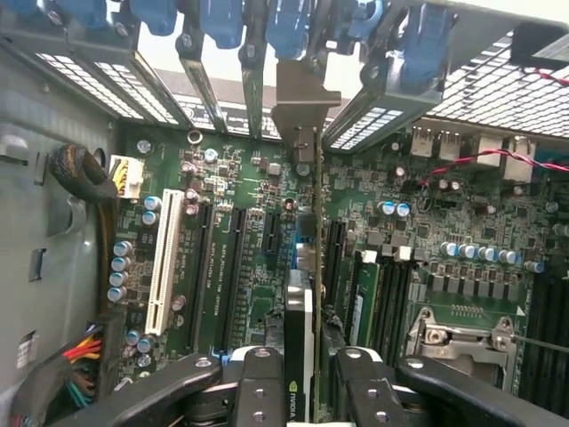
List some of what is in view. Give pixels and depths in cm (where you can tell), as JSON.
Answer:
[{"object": "green motherboard", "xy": [240, 240], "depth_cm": 21.4}, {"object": "gpu", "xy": [308, 294]}]

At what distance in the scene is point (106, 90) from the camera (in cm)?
15.6

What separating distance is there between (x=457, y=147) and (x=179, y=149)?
0.172 metres

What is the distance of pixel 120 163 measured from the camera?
0.193m

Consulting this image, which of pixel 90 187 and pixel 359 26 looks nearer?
pixel 359 26

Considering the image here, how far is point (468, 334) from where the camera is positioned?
22.7cm

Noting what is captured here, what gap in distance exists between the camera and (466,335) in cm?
22.7

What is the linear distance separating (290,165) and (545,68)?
0.142 m

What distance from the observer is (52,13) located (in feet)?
0.346

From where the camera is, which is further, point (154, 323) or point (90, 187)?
point (154, 323)

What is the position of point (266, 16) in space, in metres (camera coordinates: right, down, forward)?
(-0.005, -0.061, 0.106)

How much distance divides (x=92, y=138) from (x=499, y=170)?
9.17 inches

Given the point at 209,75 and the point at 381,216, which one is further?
the point at 381,216

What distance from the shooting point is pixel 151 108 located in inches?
7.03

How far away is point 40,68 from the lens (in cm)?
13.3

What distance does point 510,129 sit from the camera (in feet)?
0.643

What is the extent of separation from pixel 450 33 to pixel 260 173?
0.441ft

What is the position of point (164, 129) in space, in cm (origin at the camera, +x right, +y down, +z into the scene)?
(-7.4, -5.5, 21.7)
